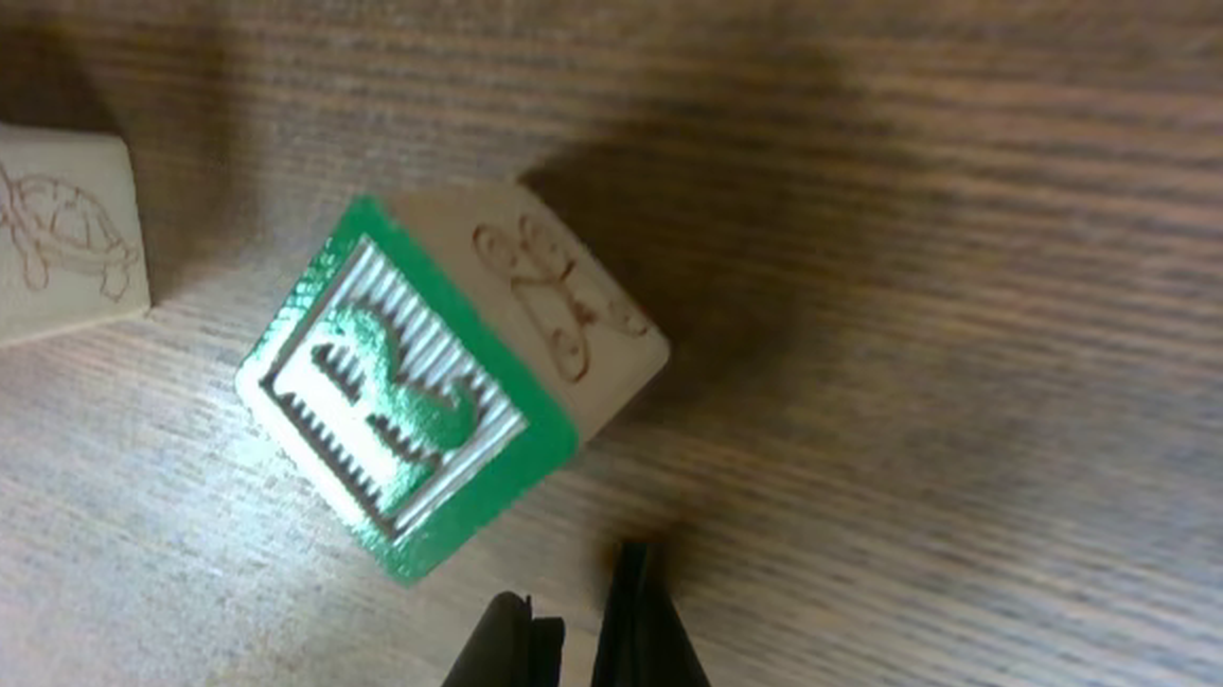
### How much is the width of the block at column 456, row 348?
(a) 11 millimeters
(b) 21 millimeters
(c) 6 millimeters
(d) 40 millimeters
d

